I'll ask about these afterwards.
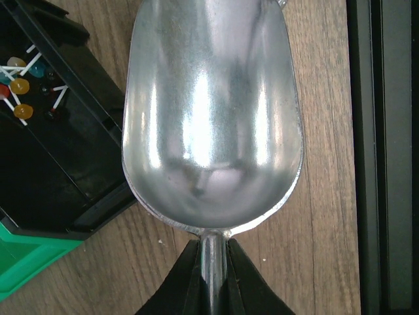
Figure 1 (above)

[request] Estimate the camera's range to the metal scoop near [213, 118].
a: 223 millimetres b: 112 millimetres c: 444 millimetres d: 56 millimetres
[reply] b
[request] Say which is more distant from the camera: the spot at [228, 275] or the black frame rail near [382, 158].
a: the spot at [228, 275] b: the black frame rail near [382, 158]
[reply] b
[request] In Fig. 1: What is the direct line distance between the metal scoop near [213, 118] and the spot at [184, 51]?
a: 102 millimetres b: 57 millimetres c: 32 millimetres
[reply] c
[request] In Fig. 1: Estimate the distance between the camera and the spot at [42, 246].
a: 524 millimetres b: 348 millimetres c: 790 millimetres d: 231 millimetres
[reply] d
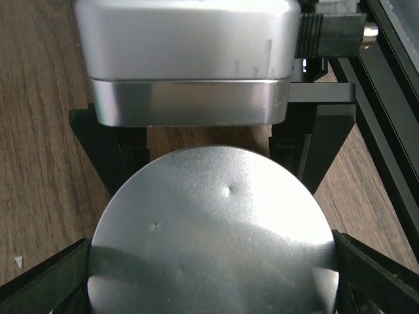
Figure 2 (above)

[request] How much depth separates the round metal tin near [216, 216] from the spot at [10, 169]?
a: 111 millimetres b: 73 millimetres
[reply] a
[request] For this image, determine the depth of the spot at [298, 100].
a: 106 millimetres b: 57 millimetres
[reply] a
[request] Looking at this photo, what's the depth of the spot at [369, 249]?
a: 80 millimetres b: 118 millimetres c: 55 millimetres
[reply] a
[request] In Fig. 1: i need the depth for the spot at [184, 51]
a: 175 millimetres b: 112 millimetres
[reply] b
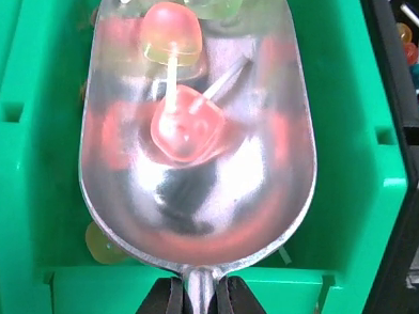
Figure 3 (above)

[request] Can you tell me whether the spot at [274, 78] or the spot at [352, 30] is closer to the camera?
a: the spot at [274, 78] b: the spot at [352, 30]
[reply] a
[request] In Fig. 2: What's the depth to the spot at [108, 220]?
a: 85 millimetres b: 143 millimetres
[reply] a
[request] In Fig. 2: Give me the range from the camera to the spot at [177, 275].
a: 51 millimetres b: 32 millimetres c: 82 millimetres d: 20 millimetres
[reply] c
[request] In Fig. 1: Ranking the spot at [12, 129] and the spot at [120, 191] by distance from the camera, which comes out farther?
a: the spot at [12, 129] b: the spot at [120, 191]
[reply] a
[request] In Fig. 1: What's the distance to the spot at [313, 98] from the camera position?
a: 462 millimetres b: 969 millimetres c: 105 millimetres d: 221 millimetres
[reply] d
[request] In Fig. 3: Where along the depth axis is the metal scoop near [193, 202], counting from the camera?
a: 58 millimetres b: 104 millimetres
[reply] b
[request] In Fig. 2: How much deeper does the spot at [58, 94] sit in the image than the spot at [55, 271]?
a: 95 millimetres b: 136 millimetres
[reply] b
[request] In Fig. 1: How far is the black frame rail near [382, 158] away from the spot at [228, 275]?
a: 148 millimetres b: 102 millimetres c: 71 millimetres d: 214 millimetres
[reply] d
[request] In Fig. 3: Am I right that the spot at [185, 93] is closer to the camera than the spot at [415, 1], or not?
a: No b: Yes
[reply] b
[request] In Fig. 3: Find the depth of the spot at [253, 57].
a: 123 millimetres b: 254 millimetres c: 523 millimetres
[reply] a
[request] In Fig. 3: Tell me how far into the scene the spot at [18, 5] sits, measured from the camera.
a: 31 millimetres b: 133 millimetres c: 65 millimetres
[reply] b
